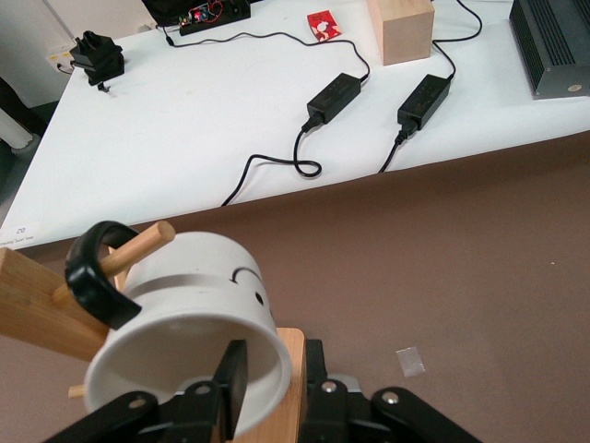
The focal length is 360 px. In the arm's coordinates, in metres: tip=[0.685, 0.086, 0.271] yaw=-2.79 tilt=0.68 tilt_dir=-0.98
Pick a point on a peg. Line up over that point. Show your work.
Peg: pixel (129, 255)
Spot straight below the gripper: (279, 363)
Offset right in the picture ≈ -0.055 m
Offset up in the picture ≈ 0.039 m
Picture right, in the arm's axes = (cos(yaw), sin(yaw)) = (cos(-2.79), sin(-2.79)) = (-0.939, -0.344)
Picture up, in the arm's axes = (-sin(yaw), cos(yaw)) = (0.344, -0.939)
Move = offset right * picture right + offset up * picture up = -0.055 * (-0.939, -0.344) + 0.039 * (0.344, -0.939) = (0.065, -0.018) m
Goal = tip + move = (0.685, 0.086) + (0.065, -0.018) = (0.750, 0.068) m
Distance to move = sqrt(0.065^2 + (-0.018)^2) = 0.067 m
Lined up before the move (within 0.02 m)? 0.067 >= 0.02, so no
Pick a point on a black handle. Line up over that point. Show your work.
Black handle: pixel (96, 280)
Spot straight below the gripper: (279, 363)
Offset right in the picture ≈ -0.062 m
Offset up in the picture ≈ 0.025 m
Picture right, in the arm's axes = (cos(yaw), sin(yaw)) = (cos(-2.79), sin(-2.79)) = (-0.939, -0.344)
Picture up, in the arm's axes = (-sin(yaw), cos(yaw)) = (0.344, -0.939)
Move = offset right * picture right + offset up * picture up = -0.062 * (-0.939, -0.344) + 0.025 * (0.344, -0.939) = (0.067, -0.002) m
Goal = tip + move = (0.685, 0.086) + (0.067, -0.002) = (0.752, 0.084) m
Distance to move = sqrt(0.067^2 + (-0.002)^2) = 0.067 m
Lined up before the move (within 0.02 m)? 0.067 >= 0.02, so no
